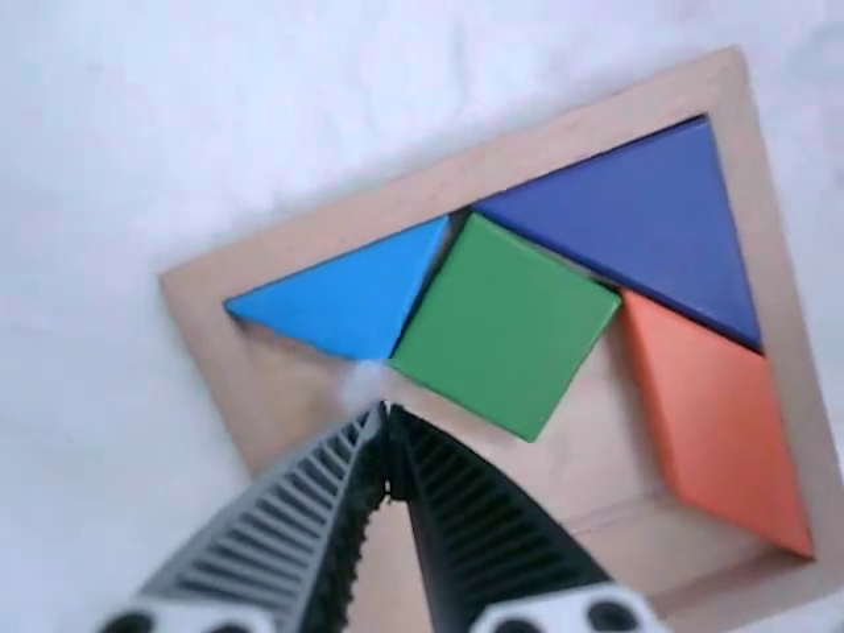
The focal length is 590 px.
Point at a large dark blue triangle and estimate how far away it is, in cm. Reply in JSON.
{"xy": [640, 218], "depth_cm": 11.4}
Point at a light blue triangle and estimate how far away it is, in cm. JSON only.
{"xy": [346, 294], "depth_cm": 11.5}
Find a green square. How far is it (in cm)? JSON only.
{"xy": [508, 323], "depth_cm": 11.6}
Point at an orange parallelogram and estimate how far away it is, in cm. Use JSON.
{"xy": [719, 422], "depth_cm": 12.1}
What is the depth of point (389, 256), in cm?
11.4
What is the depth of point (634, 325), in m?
0.12
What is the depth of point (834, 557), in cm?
12.9
